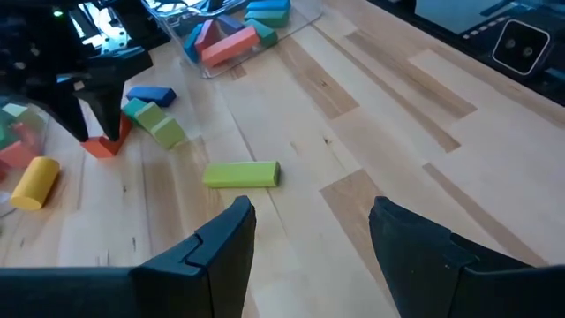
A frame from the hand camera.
**Question:** If the end effector should aim straight at the small blue block at (161, 95), what in-plane move is needed (metres)? No need to be exact. Leave out the unit. Positive means left and up.
**Answer:** (+0.18, +0.01)

**Question:** Determine how far the end effector tips are from the yellow cylinder. Use metres. No need to be exact. Leave out the unit.
**Answer:** 0.37

**Question:** Does reaching the lime-green block at (236, 175) mean moving the hand left or right?
**Answer:** left

